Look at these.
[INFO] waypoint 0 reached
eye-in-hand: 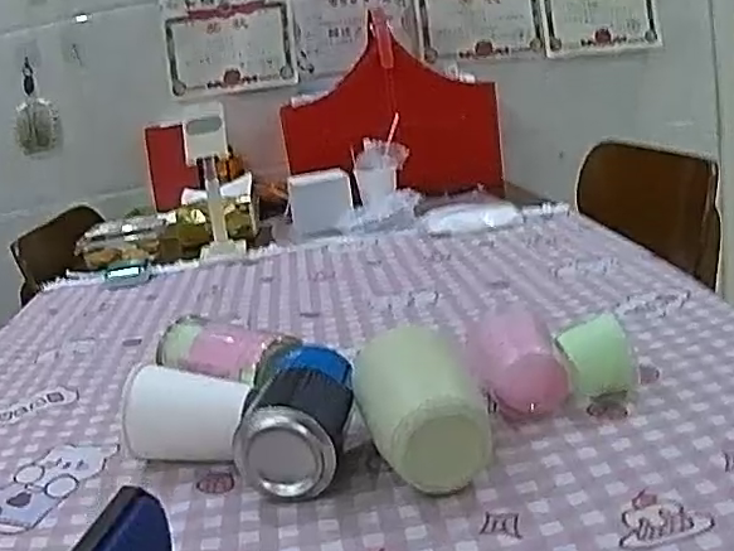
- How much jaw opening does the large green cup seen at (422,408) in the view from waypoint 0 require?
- Roughly 7.0 cm
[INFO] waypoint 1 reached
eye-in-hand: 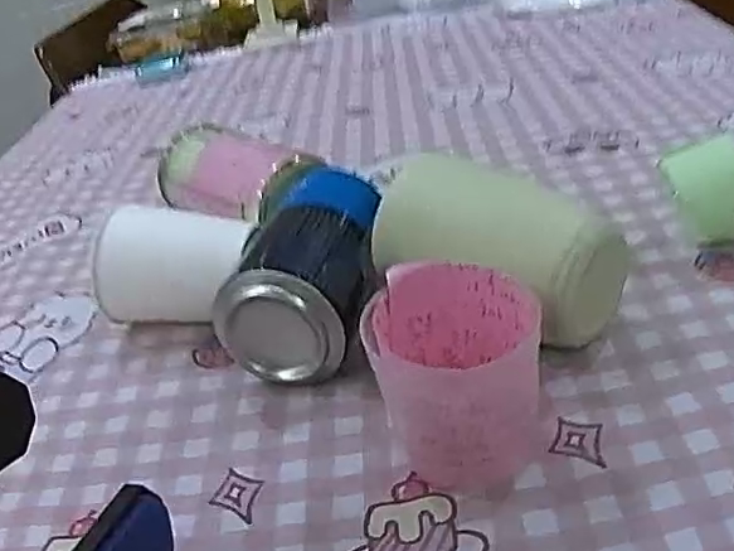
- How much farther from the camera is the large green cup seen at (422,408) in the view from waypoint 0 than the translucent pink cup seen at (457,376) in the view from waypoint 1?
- 17.4 cm
